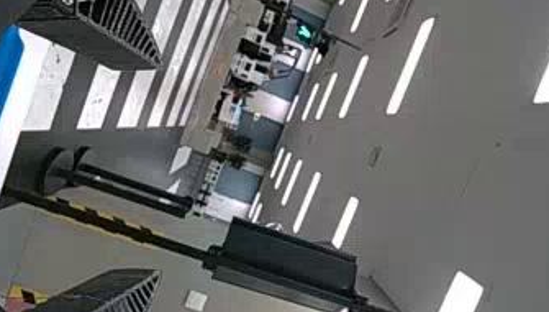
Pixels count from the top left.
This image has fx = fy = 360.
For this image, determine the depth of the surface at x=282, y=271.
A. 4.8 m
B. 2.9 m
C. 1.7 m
C.
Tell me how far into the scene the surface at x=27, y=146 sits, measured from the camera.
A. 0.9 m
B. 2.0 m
B.
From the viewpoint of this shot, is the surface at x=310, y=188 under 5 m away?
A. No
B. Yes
A.
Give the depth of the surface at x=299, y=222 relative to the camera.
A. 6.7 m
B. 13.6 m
A.
